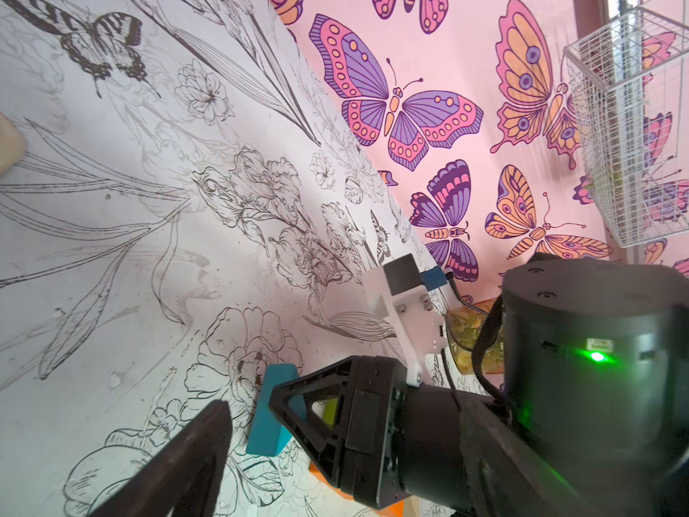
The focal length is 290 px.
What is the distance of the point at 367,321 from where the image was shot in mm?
399

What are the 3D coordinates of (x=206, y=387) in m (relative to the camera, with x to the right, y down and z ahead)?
(-0.096, 0.084, 0.204)

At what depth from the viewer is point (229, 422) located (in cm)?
9.5

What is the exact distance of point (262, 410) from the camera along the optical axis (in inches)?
8.77

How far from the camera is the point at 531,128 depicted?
1.729 ft

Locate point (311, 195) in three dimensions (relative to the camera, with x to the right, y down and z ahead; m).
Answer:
(-0.042, -0.077, 0.376)

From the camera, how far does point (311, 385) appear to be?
0.648ft

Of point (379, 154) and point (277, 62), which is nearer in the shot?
point (277, 62)

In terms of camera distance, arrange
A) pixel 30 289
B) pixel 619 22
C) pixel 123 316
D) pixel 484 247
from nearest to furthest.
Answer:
pixel 30 289
pixel 123 316
pixel 619 22
pixel 484 247

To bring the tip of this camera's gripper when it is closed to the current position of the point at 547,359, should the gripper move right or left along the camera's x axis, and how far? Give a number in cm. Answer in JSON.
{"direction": "right", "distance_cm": 7.6}

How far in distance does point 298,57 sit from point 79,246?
411 mm

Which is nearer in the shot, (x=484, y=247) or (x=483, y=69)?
(x=483, y=69)

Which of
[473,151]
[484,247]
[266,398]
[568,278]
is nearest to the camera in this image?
[568,278]

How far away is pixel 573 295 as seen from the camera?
0.365 ft

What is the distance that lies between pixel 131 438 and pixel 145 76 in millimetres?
242

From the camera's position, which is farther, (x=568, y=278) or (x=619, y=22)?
(x=619, y=22)

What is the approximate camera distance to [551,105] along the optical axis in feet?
1.63

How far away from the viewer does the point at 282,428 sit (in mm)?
215

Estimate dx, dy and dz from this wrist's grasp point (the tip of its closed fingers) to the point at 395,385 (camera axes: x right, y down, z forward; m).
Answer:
(0.027, 0.019, 0.071)

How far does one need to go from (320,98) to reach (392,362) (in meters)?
0.44

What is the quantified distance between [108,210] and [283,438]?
0.612 feet

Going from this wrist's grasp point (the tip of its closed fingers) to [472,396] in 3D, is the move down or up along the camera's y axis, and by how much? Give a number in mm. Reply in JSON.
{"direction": "down", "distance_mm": 24}

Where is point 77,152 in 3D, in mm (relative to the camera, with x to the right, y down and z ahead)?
(-164, -61, 179)

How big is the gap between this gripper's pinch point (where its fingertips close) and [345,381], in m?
0.09

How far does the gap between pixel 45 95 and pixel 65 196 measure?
0.198 ft

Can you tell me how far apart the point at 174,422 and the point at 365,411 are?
120 mm

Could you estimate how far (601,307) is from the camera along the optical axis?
0.335 ft
